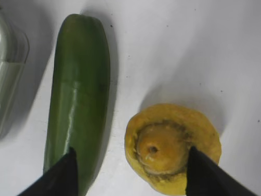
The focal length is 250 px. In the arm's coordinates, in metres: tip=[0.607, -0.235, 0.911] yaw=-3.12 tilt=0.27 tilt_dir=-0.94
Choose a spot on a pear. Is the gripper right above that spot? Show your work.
Pear: pixel (172, 147)
Going straight down, the gripper lands at: (137, 151)
Error right in the picture ~ 0.019 m
Error up in the picture ~ 0.003 m
Picture right, in the arm's axes = (cos(yaw), sin(yaw)) = (cos(-3.12), sin(-3.12)) = (-1.000, -0.022)
Picture up, in the arm's axes = (-sin(yaw), cos(yaw)) = (0.022, -1.000)
Move = error right * picture right + error up * picture up = 0.019 * (-1.000, -0.022) + 0.003 * (0.022, -1.000) = (-0.019, -0.003) m
New position = tip + move = (0.607, -0.235) + (-0.019, -0.003) = (0.588, -0.238) m
Length of the move = sqrt((-0.019)**2 + (-0.003)**2) = 0.019 m
Lined up (within 0.02 m)? 0.019 < 0.02, so yes
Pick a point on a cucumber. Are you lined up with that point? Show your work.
Cucumber: pixel (78, 93)
Going straight down, the gripper lands at: (137, 151)
Error right in the picture ~ -0.050 m
Error up in the picture ~ 0.026 m
Picture right, in the arm's axes = (cos(yaw), sin(yaw)) = (cos(-3.12), sin(-3.12)) = (-1.000, -0.022)
Picture up, in the arm's axes = (-sin(yaw), cos(yaw)) = (0.022, -1.000)
Move = error right * picture right + error up * picture up = -0.050 * (-1.000, -0.022) + 0.026 * (0.022, -1.000) = (0.051, -0.025) m
New position = tip + move = (0.607, -0.235) + (0.051, -0.025) = (0.658, -0.260) m
Length of the move = sqrt(0.051**2 + (-0.025)**2) = 0.057 m
Lined up (within 0.02 m)? 0.057 >= 0.02, so no
